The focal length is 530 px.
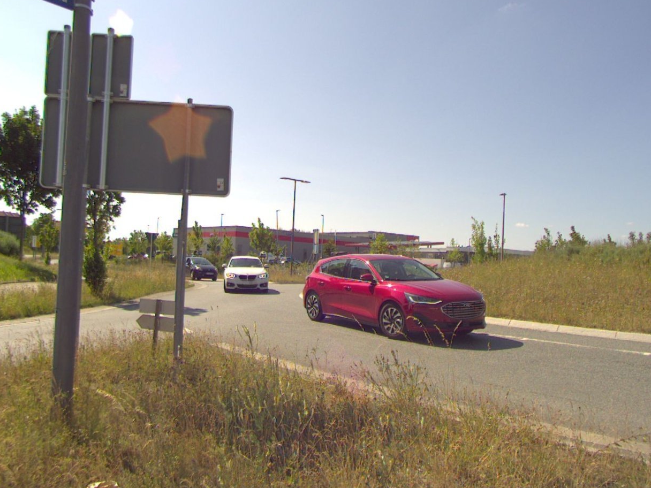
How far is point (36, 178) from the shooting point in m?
5.02

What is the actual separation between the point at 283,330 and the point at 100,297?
7512 millimetres

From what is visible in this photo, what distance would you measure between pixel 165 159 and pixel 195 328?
15.1 feet

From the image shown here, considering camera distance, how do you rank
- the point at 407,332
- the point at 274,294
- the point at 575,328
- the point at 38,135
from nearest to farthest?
1. the point at 38,135
2. the point at 407,332
3. the point at 575,328
4. the point at 274,294

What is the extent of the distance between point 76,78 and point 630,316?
11.3 meters

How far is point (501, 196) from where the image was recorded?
43071mm

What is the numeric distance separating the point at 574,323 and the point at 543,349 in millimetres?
2782

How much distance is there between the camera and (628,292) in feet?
44.5

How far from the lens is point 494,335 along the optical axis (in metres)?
9.55

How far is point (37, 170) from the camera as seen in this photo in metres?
5.02

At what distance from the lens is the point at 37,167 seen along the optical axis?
504 centimetres

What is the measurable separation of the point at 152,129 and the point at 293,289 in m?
7.40

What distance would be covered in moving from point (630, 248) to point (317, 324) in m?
12.4

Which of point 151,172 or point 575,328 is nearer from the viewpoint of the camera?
point 151,172

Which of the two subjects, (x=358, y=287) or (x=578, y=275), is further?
(x=578, y=275)

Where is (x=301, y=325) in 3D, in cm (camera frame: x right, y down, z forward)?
(-47, 149, 1006)

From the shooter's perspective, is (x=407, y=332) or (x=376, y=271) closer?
(x=407, y=332)

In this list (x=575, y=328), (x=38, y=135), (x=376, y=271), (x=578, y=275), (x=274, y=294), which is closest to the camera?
(x=38, y=135)

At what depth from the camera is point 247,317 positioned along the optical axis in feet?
37.1

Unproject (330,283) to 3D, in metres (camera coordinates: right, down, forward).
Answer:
(0.07, 0.79, 10.92)

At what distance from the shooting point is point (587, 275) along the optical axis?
15.0 metres

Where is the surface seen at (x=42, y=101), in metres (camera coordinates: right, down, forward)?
(-2.84, -1.37, 5.05)

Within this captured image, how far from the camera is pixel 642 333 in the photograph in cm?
1002
